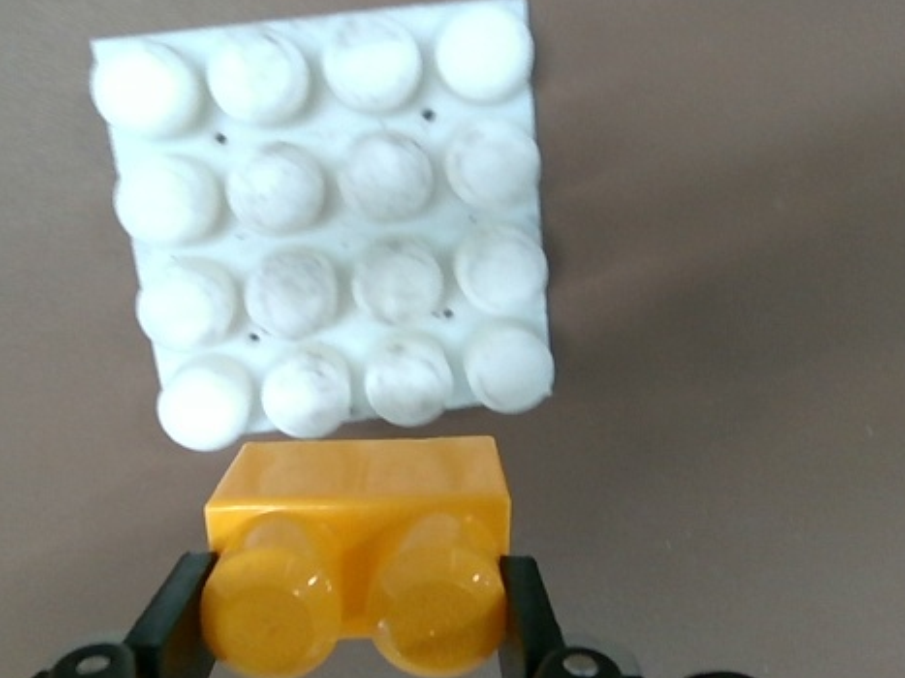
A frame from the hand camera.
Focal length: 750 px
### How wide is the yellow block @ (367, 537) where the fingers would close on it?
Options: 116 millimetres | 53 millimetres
53 millimetres

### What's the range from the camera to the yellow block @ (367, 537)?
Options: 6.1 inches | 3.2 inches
6.1 inches

